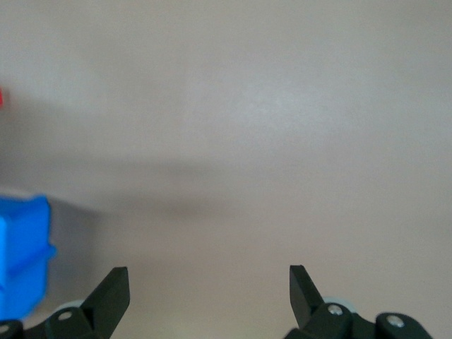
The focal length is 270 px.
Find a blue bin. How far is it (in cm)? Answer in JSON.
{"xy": [25, 248], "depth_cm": 53.7}
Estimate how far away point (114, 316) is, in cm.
13.1
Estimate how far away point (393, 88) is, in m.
0.566
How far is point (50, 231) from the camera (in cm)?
61.9
